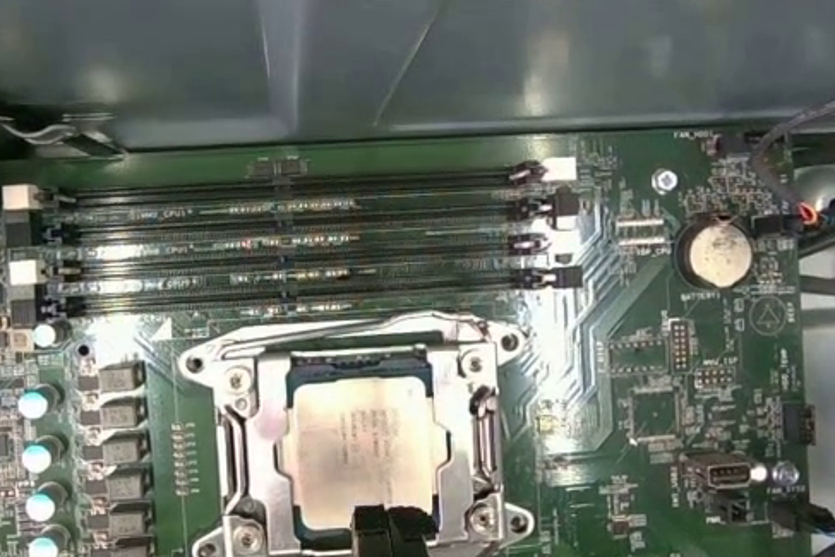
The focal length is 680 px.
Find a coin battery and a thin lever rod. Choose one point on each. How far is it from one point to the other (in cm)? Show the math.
Coin battery: pixel (714, 252), depth ≈ 20.5 cm
Thin lever rod: pixel (366, 326), depth ≈ 20.1 cm
Difference in the image plane ≈ 10.8 cm
Depth difference = 20.5 − 20.1 = 0.4 cm
Straight-line distance = √(difference in the image plane² + depth difference²) = √(10.8² + 0.4²) = 10.8 cm
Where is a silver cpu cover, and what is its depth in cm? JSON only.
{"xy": [242, 449], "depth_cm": 19.6}
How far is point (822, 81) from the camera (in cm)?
16.9
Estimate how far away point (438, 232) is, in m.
0.203
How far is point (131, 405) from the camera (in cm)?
19.2
